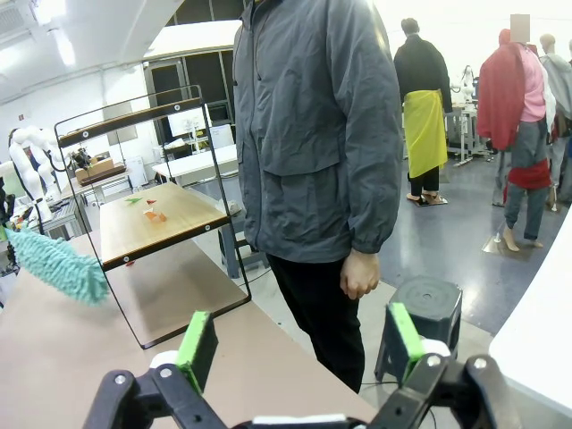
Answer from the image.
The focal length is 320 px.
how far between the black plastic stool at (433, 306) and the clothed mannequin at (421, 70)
roughly 2248 millimeters

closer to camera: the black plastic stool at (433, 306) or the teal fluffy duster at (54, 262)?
the teal fluffy duster

